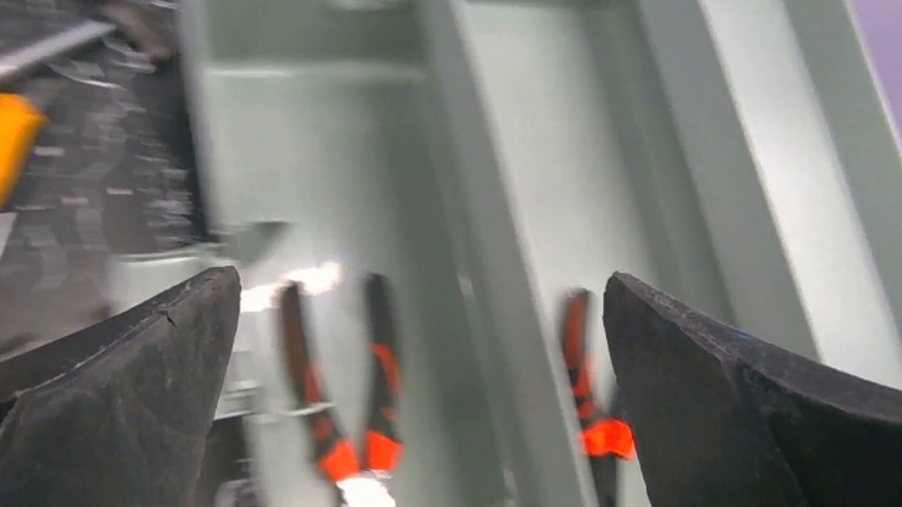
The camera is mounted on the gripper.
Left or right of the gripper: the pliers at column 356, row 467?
Left
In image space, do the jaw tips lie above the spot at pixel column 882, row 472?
Yes
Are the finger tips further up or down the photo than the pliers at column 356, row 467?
Up
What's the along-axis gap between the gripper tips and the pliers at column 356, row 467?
4.6 cm
